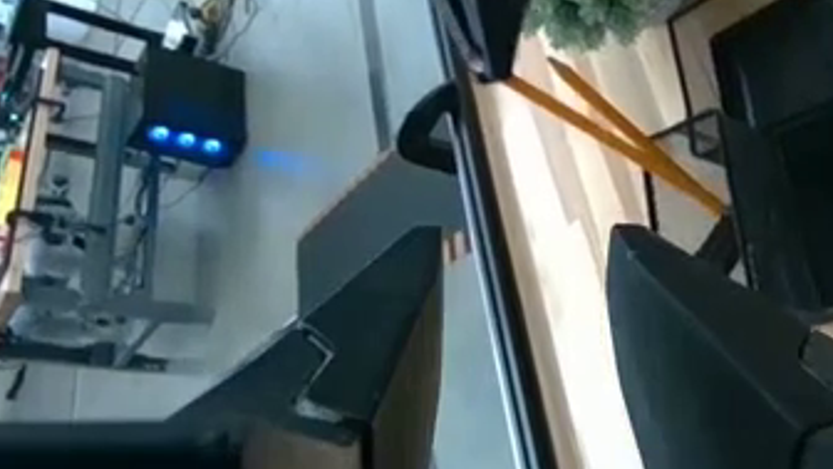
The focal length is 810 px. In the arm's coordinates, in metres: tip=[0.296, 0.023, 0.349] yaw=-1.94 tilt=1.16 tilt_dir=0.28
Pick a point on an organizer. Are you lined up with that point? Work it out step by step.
Organizer: at (821, 147)
Where the gripper would land if lowered vertically: right of the image
Error right in the image ≈ -0.143 m
Error up in the image ≈ 0.169 m
Image right, in the arm's axes = (cos(yaw), sin(yaw)) = (cos(-1.94), sin(-1.94)) = (-0.361, -0.933)
Image up, in the arm's axes = (-sin(yaw), cos(yaw)) = (0.933, -0.361)
Move = error right × image right + error up × image up = -0.143 × (-0.361, -0.933) + 0.169 × (0.933, -0.361) = (0.209, 0.072) m
Goal = tip + move = (0.296, 0.023) + (0.209, 0.072) = (0.505, 0.095) m
Distance to move = √(0.209² + 0.072²) = 0.221 m
Lined up (within 0.02 m)? 0.221 ≥ 0.02, so no
